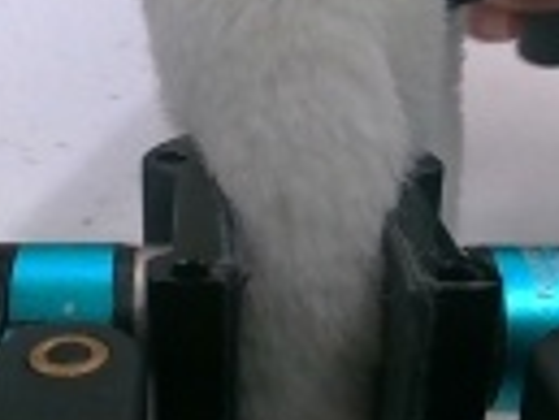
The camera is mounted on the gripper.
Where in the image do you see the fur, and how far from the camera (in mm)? (288, 10), 96 millimetres
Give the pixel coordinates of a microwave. I can't answer that: there isn't a microwave in the photo.
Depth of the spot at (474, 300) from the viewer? 82 millimetres
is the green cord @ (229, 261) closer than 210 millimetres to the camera The camera can't see the green cord from here.
